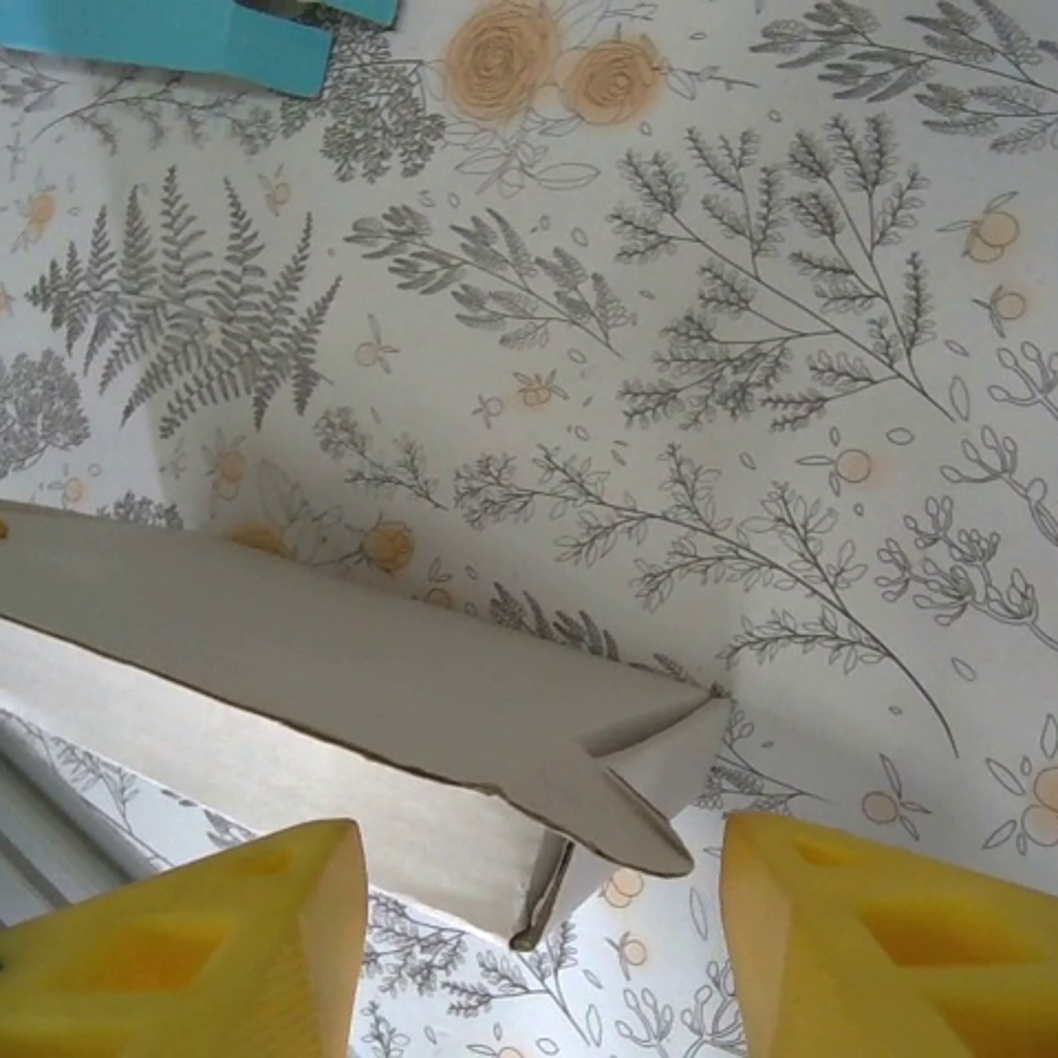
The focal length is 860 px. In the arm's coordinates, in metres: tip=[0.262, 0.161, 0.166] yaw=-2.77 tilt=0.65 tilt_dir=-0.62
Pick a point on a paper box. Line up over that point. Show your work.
Paper box: at (505, 765)
Where the gripper would land: (600, 815)
Gap right in the image ~ -0.013 m
Gap up in the image ~ 0.005 m
Image right, in the arm's axes = (cos(yaw), sin(yaw)) = (cos(-2.77), sin(-2.77)) = (-0.932, -0.363)
Image up, in the arm's axes = (-sin(yaw), cos(yaw)) = (0.363, -0.932)
Move = gap right * image right + gap up * image up = -0.013 * (-0.932, -0.363) + 0.005 * (0.363, -0.932) = (0.014, 0.000) m
New position = tip + move = (0.262, 0.161) + (0.014, 0.000) = (0.276, 0.161) m
Length of the move = sqrt(0.014**2 + 0.000**2) = 0.014 m
Lined up already (within 0.02 m)? 0.014 < 0.02, so yes
